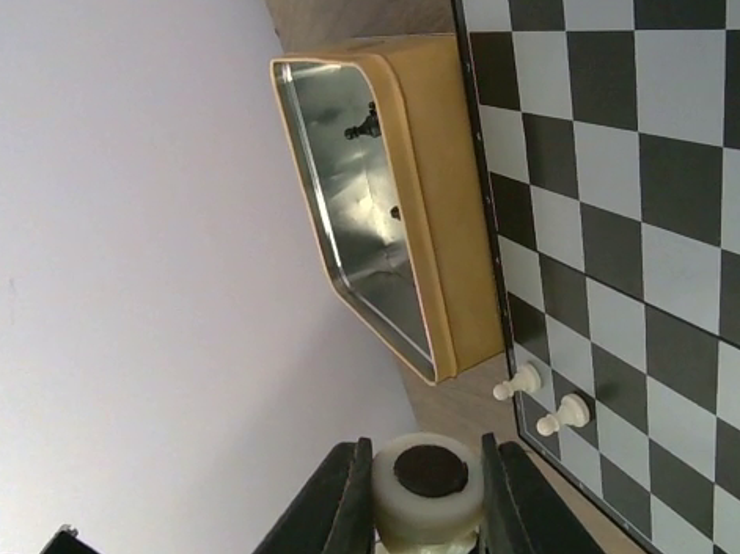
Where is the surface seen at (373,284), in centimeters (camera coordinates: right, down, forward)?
(0.3, 0.6, 47.8)

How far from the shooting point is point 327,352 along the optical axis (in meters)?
0.67

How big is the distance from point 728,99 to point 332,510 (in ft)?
0.49

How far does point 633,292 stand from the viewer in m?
0.22

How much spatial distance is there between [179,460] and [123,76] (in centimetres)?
38.2

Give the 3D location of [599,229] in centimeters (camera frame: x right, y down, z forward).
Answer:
(8.7, -1.8, 22.5)

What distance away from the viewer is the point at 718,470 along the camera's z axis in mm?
212

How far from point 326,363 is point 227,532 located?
196 millimetres

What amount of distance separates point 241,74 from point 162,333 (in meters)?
0.28

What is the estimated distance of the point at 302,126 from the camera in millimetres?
446

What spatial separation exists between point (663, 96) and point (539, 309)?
13.3 centimetres

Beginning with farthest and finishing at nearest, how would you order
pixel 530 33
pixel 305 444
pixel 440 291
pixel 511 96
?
pixel 305 444, pixel 440 291, pixel 511 96, pixel 530 33

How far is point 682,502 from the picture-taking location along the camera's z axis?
239 mm

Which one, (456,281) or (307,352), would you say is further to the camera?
(307,352)

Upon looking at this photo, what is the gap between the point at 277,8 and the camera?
54.8cm

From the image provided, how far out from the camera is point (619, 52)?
0.602ft

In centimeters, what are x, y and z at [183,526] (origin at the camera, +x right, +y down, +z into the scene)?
(-18.4, 24.7, 62.8)

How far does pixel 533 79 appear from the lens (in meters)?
0.23

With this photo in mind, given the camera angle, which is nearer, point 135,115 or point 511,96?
point 511,96

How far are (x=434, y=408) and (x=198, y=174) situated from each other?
0.33m

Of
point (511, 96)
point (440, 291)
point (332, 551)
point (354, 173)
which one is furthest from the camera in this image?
point (354, 173)

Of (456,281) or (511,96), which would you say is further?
(456,281)

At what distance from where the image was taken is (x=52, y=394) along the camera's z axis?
0.59 m
